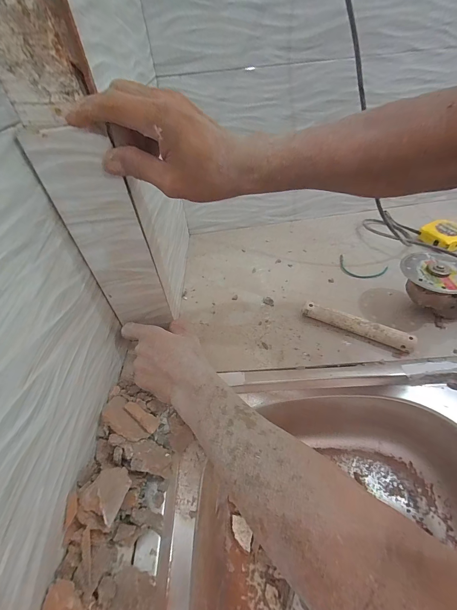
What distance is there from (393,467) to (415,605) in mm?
334

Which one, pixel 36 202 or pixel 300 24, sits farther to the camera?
pixel 300 24

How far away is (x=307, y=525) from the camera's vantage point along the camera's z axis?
16.9 cm

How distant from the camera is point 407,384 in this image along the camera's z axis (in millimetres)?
376

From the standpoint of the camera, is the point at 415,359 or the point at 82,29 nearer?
the point at 82,29

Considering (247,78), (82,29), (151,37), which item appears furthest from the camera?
(247,78)

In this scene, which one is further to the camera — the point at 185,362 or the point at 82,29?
the point at 185,362

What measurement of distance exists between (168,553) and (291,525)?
0.169 m

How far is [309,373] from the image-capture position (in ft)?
1.274

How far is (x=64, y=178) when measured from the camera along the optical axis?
0.265 metres

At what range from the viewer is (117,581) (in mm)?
240

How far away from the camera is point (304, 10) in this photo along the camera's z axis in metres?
0.444

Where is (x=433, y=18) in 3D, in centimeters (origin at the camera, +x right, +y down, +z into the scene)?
(34.8, -48.6, 47.0)

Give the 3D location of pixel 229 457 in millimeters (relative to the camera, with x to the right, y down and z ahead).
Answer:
(1, 127, 231)

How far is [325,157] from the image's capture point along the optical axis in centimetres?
24.5

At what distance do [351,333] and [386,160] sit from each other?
256mm

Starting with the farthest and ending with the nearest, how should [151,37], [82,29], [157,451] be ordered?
[151,37] > [157,451] > [82,29]

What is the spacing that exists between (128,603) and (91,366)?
0.221 meters

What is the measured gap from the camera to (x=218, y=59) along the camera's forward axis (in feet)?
1.530

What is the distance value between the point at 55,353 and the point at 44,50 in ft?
0.851

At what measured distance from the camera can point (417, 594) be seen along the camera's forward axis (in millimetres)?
136

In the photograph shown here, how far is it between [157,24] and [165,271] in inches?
15.30

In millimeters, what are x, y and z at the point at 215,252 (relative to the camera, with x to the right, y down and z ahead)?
(-30, -118, 623)
